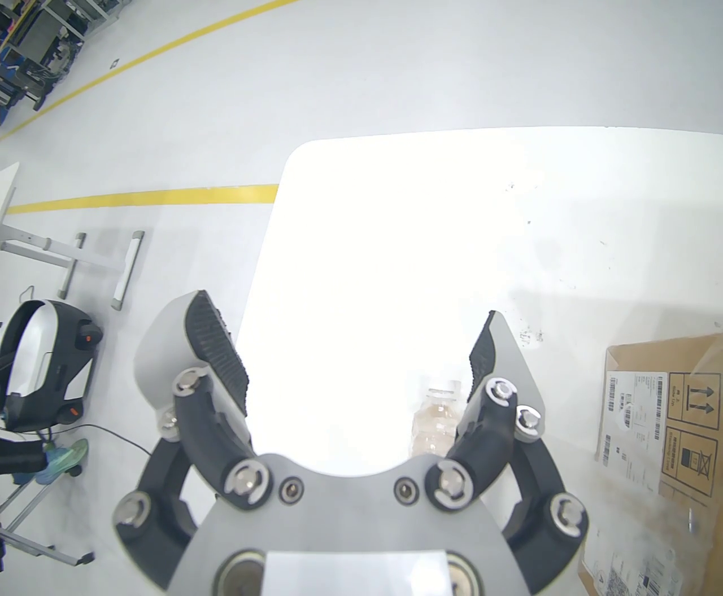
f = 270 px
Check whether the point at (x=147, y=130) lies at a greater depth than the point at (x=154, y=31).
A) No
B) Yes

A

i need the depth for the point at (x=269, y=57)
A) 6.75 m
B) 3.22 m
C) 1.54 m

C

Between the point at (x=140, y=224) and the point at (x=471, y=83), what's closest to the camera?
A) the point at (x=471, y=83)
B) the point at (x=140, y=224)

A

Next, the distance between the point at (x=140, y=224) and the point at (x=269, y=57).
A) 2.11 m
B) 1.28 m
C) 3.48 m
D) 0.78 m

B

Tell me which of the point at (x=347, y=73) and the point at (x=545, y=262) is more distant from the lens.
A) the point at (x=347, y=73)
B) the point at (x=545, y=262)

A

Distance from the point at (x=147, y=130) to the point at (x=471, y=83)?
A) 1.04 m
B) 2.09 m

B

